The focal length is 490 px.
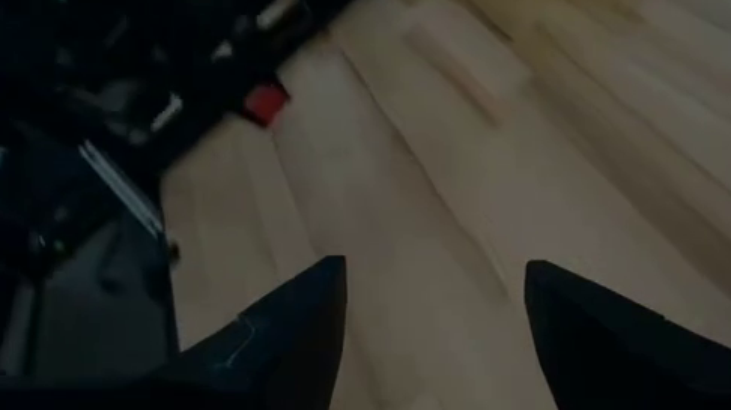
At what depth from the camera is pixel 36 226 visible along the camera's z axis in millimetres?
786

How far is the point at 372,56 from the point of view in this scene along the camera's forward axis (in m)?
0.582

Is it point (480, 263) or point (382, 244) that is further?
point (382, 244)

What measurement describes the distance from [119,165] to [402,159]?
0.421 meters

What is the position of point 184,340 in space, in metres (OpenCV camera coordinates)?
(-0.197, 0.147, 0.550)

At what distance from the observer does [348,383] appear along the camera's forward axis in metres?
0.412

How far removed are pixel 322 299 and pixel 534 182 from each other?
34.3 centimetres

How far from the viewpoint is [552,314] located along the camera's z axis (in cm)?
9.1

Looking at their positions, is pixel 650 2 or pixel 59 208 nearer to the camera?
pixel 650 2

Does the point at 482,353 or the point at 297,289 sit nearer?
the point at 297,289

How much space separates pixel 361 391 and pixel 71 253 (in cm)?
59.8

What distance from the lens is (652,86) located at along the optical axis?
37.0 cm

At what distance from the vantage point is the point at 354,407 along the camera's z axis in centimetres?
39.9

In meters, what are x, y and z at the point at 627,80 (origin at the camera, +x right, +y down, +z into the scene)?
(0.215, -0.102, 0.384)

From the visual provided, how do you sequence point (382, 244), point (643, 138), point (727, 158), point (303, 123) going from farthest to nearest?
point (303, 123) > point (382, 244) > point (643, 138) > point (727, 158)

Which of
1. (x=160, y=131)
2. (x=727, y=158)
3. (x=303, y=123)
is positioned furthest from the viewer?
(x=160, y=131)

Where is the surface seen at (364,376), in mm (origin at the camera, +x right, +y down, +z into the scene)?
(0, 140, 405)

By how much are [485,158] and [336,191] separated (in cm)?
16.5

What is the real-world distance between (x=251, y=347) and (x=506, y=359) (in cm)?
31.7

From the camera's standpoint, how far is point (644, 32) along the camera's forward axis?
1.290ft

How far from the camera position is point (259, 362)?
0.063 meters

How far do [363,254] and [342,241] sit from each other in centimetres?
3.2

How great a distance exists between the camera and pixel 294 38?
2.204 feet
